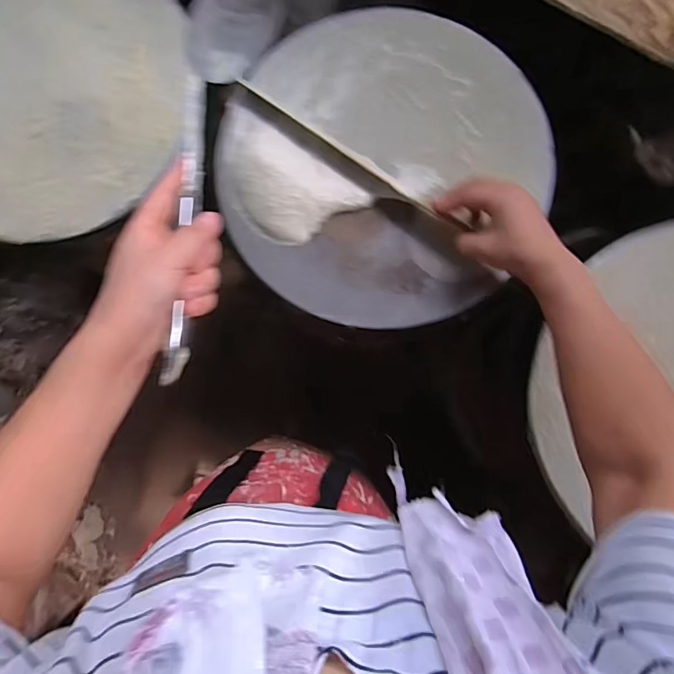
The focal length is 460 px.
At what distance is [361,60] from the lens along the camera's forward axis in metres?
0.507

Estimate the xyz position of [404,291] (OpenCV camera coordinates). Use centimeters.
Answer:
(7.4, -5.1, 50.5)

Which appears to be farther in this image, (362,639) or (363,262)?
(363,262)

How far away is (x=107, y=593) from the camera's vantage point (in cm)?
24.8

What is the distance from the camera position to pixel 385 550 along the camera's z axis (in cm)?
29.6

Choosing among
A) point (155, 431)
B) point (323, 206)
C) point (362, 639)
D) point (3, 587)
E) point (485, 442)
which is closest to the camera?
point (362, 639)

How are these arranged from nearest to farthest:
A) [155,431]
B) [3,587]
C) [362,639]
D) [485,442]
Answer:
[362,639], [3,587], [485,442], [155,431]

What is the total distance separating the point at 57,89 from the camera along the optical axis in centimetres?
52.9

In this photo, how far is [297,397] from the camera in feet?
4.453

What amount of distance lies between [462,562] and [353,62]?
0.502m

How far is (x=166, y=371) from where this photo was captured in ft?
1.092

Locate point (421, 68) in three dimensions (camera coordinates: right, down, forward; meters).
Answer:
(0.094, -0.297, 0.502)

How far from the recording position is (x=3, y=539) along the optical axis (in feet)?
0.914

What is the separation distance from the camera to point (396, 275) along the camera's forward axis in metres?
0.501

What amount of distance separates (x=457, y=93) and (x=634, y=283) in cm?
27.9

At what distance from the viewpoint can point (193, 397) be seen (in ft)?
4.543

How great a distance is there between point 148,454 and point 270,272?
1.063 metres

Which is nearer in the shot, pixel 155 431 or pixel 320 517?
pixel 320 517

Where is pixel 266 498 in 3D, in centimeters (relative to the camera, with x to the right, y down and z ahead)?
(-7.6, 17.3, 50.1)

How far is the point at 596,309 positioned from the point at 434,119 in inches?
10.93

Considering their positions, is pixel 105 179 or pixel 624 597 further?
pixel 105 179

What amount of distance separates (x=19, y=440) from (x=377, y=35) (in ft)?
1.674

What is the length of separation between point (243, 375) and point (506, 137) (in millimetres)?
1059
